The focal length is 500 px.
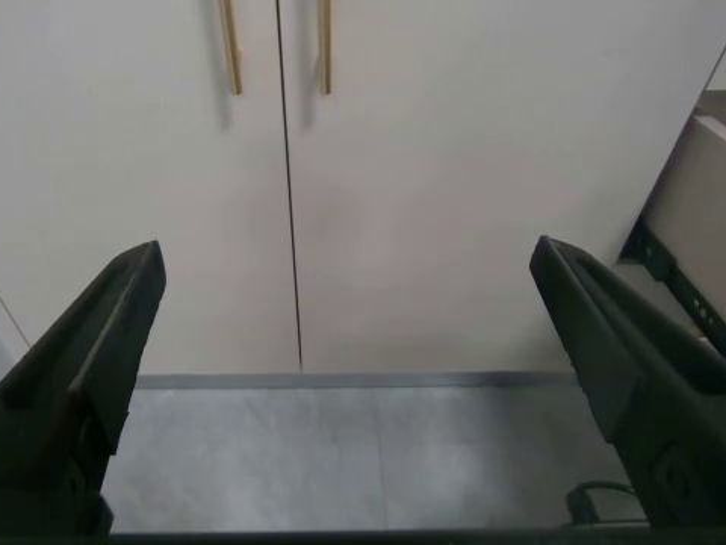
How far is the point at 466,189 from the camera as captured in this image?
0.58 m

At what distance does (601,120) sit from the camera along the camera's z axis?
0.54 meters

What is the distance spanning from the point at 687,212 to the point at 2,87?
725 millimetres

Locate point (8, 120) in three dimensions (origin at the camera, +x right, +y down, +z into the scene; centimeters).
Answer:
(-35.9, -15.4, 46.5)

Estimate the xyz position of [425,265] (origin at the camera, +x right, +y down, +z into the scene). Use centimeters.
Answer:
(8.0, -0.8, 65.7)

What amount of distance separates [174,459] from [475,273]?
1.874 feet

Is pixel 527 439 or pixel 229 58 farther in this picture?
pixel 527 439

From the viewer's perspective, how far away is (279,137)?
514 millimetres

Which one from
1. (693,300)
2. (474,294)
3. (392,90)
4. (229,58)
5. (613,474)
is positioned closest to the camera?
(229,58)

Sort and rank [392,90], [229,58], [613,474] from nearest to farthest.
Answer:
[229,58]
[392,90]
[613,474]

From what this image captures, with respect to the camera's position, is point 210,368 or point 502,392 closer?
point 210,368

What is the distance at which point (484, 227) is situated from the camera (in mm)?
621

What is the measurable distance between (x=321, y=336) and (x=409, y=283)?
0.16m

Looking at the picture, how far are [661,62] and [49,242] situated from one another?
694 mm

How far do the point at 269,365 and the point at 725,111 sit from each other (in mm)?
663

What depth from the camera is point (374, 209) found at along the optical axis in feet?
1.93

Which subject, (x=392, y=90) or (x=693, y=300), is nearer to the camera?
(x=392, y=90)

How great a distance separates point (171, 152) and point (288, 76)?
150 mm

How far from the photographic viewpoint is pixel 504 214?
0.61m

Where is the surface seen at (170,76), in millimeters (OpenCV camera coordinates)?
(-185, -188, 458)

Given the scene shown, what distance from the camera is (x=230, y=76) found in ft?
1.43

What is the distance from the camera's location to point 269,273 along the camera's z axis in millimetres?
643

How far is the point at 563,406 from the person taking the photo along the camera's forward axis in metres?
0.91
